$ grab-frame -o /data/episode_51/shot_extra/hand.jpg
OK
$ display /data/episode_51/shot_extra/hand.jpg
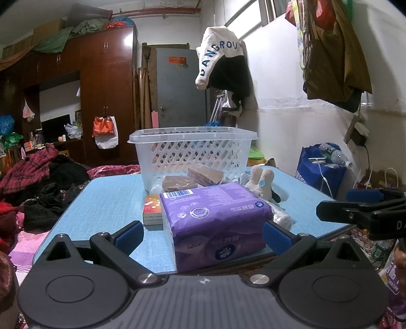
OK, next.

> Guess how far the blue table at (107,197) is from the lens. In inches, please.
About 15.0 inches.
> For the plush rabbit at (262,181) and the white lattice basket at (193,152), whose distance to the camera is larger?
The white lattice basket.
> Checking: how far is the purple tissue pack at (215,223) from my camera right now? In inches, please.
About 7.4 inches.
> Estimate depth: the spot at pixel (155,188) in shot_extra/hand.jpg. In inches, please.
About 15.0 inches.
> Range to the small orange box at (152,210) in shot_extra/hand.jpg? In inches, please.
About 11.4 inches.
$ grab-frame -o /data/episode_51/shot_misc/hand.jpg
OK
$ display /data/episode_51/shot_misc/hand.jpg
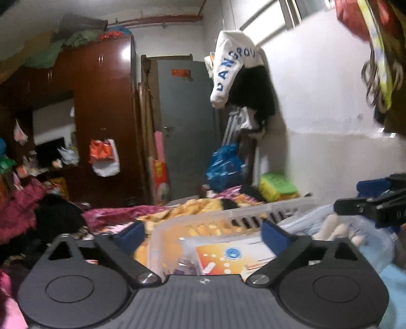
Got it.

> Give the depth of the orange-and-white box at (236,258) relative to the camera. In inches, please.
About 7.2 inches.
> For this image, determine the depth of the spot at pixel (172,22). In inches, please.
About 85.2 inches.
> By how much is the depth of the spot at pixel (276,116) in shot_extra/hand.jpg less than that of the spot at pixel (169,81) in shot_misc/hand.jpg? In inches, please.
43.0 inches.
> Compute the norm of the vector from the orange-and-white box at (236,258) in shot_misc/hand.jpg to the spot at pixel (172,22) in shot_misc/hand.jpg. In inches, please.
About 128.0 inches.
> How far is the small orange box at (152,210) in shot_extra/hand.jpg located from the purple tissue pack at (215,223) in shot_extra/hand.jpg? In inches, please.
About 5.4 inches.
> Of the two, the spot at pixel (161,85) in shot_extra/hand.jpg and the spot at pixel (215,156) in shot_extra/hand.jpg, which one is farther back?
The spot at pixel (161,85) in shot_extra/hand.jpg.
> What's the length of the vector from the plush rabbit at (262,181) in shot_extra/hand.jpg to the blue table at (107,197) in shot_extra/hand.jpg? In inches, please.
About 12.7 inches.
